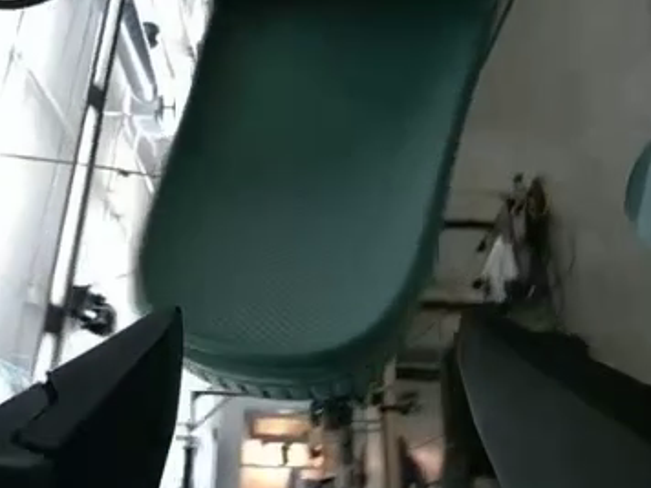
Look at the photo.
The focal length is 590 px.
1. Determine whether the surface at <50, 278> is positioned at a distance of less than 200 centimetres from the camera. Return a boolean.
False
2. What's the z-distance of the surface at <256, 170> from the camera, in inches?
About 6.7 inches
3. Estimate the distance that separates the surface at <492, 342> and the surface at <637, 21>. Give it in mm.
About 2651 millimetres
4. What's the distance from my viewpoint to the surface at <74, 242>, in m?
About 2.735 metres
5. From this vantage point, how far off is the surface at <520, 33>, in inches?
About 133.3 inches
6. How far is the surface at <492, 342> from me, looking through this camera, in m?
About 0.095 metres
